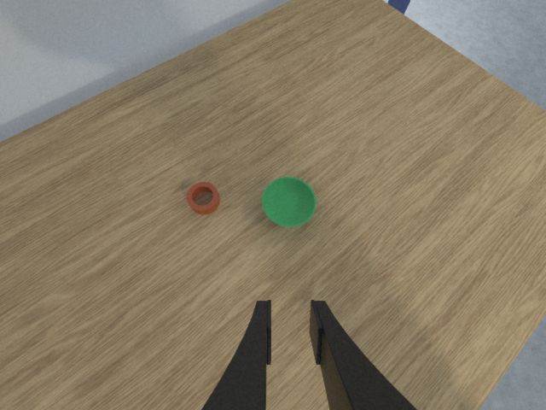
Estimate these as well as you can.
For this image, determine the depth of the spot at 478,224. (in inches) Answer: 16 inches.
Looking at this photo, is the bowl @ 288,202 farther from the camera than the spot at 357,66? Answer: No.
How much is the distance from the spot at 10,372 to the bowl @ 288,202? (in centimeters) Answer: 42 centimeters.
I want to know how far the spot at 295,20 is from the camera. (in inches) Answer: 23 inches.
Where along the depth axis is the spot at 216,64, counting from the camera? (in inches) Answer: 20 inches.
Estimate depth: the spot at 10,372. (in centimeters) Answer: 31 centimeters.
